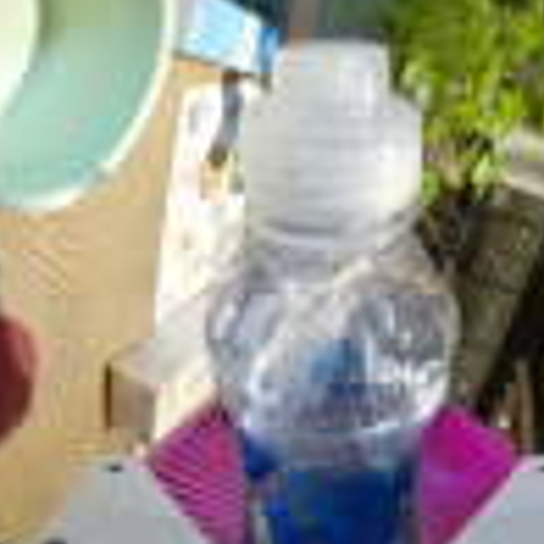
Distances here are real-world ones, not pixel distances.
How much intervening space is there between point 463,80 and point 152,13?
0.223m

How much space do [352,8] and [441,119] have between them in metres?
0.102

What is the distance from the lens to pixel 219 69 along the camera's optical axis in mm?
358

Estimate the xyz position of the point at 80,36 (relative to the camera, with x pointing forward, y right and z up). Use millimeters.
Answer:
(175, -84, 95)

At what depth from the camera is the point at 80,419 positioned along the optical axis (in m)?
0.361

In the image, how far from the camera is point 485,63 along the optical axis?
0.290m

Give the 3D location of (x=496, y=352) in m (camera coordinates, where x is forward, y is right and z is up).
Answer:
(6.203, 3.073, -1.207)

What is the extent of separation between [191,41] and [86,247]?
5.71 inches

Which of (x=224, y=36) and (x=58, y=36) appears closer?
(x=58, y=36)

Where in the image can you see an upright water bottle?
(330,335)

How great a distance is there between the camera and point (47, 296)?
280 millimetres

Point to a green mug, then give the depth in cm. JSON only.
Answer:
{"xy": [19, 41], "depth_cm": 17.5}

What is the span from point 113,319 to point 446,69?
30.4 cm

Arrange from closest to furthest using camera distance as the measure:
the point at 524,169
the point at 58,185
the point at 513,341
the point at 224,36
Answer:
the point at 58,185
the point at 224,36
the point at 524,169
the point at 513,341

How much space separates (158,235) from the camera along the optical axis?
1.244ft

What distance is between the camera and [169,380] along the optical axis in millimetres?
381

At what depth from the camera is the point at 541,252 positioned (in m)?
5.409

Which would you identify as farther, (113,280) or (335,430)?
(113,280)

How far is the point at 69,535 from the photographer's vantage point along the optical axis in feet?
0.250
